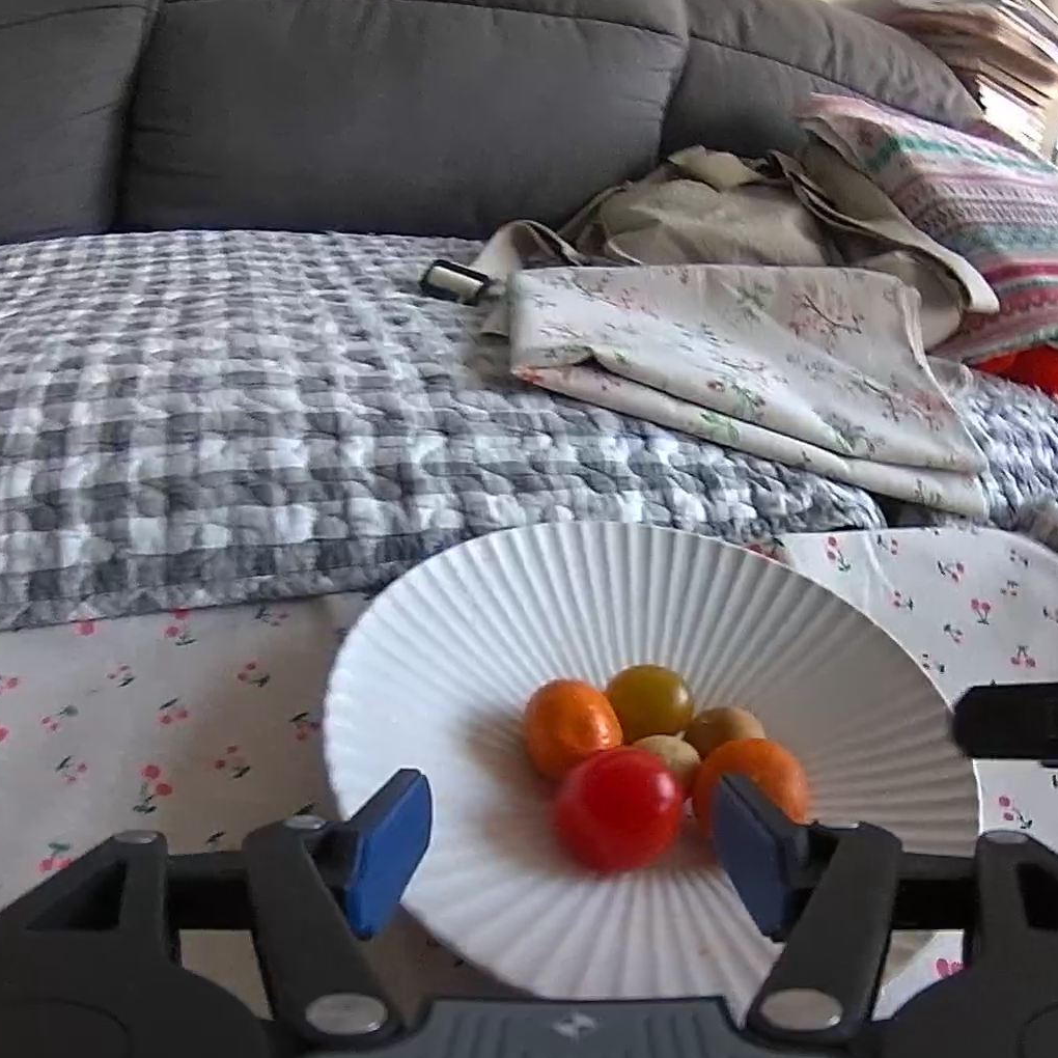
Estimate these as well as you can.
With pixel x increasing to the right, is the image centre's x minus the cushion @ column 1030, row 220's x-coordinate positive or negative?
negative

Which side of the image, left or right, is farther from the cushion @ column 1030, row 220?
left

